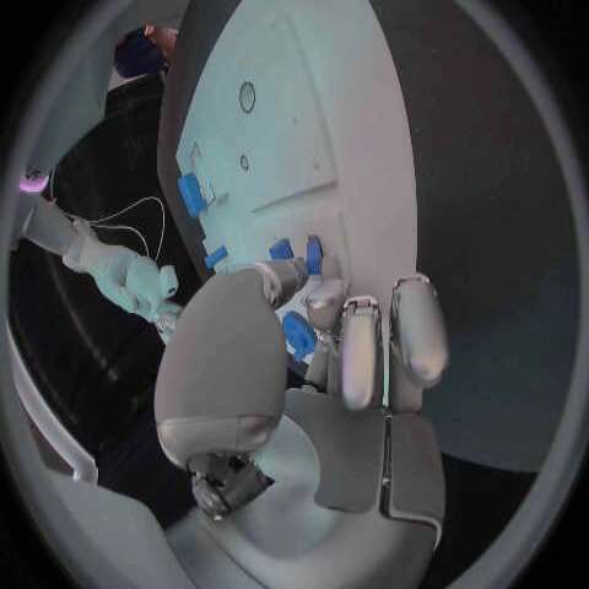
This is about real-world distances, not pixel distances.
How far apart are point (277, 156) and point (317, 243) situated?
0.07m

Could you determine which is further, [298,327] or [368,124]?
[298,327]

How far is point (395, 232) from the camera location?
0.309ft

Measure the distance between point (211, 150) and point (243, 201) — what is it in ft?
0.23

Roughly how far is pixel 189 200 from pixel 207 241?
9.2 centimetres

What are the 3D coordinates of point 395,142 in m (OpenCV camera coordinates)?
(0.055, -0.068, 0.068)

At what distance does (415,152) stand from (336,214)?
0.201 ft

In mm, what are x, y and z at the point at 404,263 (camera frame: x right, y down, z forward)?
(74, -17, 99)

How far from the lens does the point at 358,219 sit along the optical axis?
0.11 m

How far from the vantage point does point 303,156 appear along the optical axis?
0.329 ft

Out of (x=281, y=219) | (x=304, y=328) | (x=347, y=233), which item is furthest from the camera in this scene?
(x=304, y=328)

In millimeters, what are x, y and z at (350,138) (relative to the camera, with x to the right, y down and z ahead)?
(33, -78, 82)

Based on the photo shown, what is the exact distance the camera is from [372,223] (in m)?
0.10

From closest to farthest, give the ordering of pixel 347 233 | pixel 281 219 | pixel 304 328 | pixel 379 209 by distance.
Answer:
pixel 379 209
pixel 347 233
pixel 281 219
pixel 304 328

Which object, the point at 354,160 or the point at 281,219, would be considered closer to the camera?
the point at 354,160

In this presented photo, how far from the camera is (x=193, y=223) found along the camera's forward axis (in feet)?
1.22

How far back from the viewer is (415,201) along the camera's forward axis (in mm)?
78

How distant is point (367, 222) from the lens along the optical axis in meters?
0.10

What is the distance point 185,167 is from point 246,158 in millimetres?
213

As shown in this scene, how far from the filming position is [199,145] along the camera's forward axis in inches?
6.14

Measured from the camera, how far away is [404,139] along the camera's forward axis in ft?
0.21

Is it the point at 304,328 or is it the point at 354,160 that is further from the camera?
the point at 304,328

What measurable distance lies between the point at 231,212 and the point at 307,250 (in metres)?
0.14
